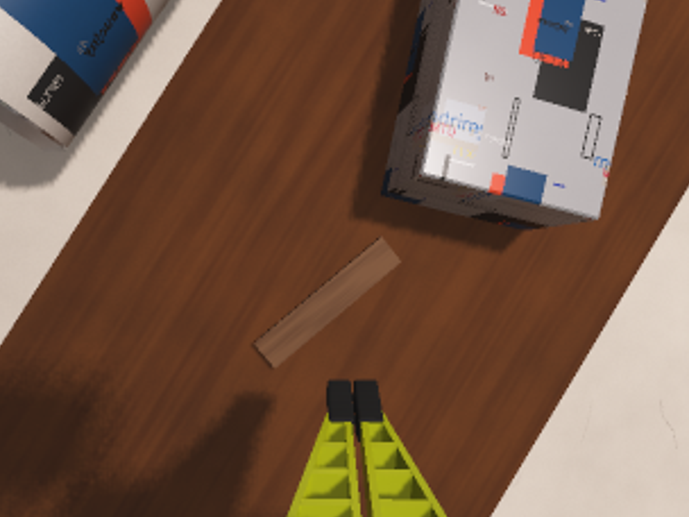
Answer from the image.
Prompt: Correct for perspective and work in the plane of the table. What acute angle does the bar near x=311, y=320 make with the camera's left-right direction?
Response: 39°

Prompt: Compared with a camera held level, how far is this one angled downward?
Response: 77°

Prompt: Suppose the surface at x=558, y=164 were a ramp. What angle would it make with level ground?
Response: 0°

